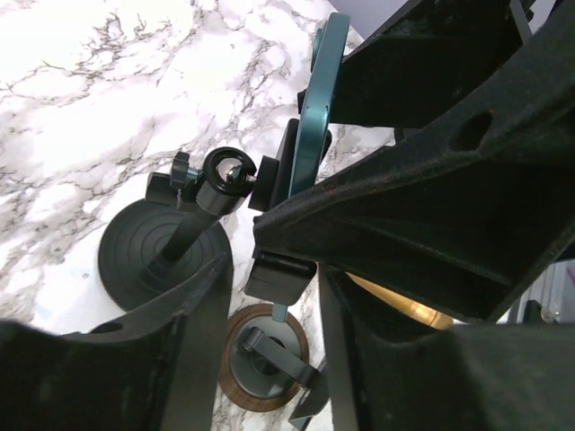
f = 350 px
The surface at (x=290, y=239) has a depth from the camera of 0.118m.
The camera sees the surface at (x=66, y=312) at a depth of 0.266m.
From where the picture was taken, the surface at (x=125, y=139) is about 0.330m away.
